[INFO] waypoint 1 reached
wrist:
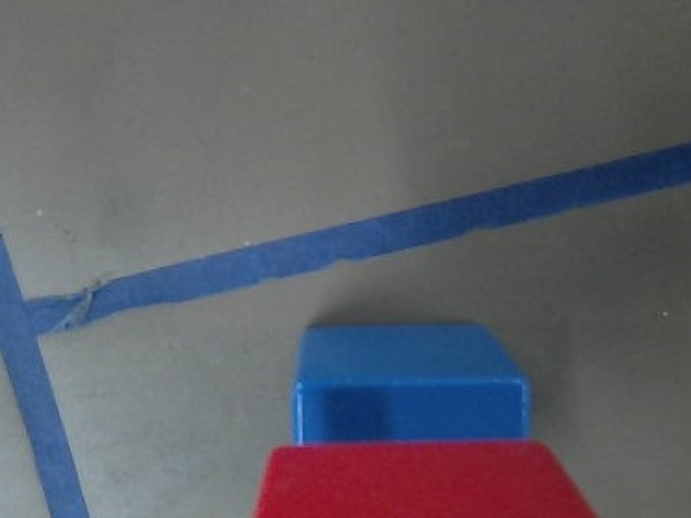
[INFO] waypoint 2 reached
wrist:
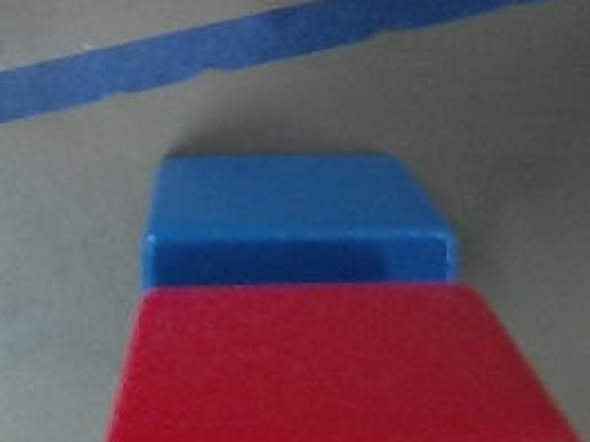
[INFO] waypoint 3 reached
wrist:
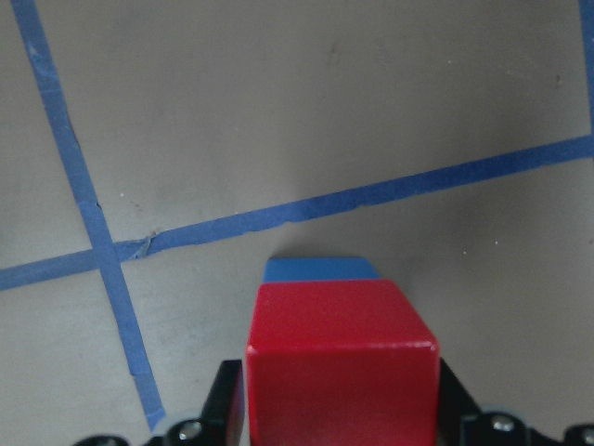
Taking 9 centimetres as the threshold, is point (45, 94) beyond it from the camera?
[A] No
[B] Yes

[B]

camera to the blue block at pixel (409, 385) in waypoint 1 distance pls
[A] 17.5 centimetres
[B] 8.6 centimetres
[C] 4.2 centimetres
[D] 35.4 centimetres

[A]

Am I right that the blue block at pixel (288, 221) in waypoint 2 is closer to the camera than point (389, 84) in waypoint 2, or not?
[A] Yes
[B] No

[A]

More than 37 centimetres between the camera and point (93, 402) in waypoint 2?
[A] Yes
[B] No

[B]

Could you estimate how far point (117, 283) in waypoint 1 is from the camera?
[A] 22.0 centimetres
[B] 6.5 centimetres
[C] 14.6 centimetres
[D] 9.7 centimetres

[A]

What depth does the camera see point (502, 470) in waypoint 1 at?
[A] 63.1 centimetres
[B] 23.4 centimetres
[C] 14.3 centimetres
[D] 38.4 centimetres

[C]

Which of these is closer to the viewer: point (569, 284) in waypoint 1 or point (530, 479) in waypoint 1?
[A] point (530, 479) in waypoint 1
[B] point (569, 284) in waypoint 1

[A]

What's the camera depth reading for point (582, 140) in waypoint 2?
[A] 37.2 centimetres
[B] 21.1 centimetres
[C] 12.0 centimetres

[B]

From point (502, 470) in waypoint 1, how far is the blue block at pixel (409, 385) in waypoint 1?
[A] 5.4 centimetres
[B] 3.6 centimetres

[B]

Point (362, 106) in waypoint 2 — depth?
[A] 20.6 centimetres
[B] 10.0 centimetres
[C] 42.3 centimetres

[A]

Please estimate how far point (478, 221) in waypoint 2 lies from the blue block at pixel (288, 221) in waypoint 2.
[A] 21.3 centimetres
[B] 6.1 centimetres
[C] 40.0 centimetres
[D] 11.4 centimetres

[B]

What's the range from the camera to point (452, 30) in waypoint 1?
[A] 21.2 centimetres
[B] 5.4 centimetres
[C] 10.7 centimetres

[A]

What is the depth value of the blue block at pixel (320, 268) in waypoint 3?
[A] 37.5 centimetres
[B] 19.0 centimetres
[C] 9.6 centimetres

[B]

